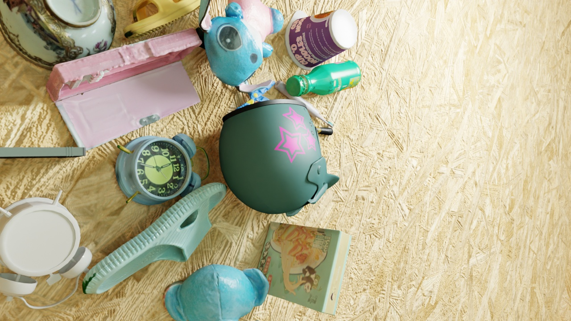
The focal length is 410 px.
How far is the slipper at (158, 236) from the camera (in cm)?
65.7
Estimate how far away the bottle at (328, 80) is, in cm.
92.4
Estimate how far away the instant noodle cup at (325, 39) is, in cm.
89.6
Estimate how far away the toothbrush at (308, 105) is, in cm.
92.7
